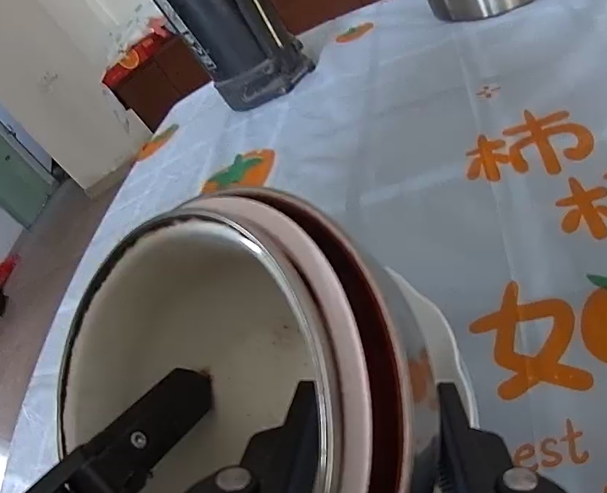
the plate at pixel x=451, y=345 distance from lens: 139 millimeters
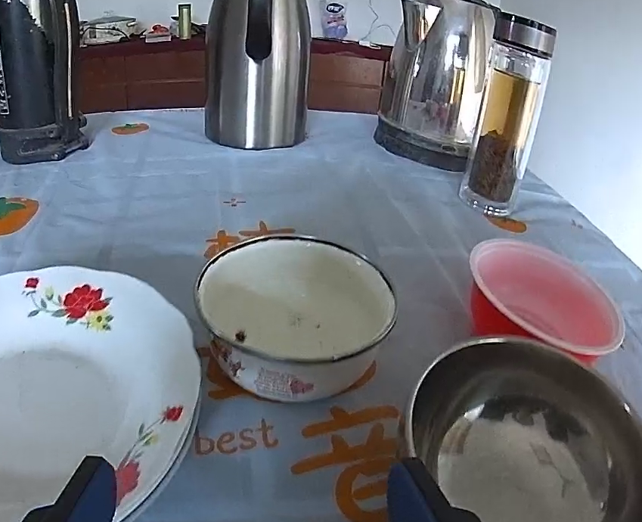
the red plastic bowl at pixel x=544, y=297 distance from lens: 313 millimeters
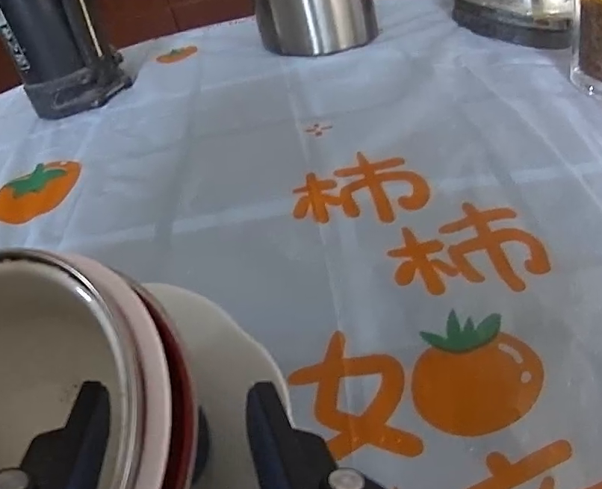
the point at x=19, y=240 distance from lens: 283 millimeters
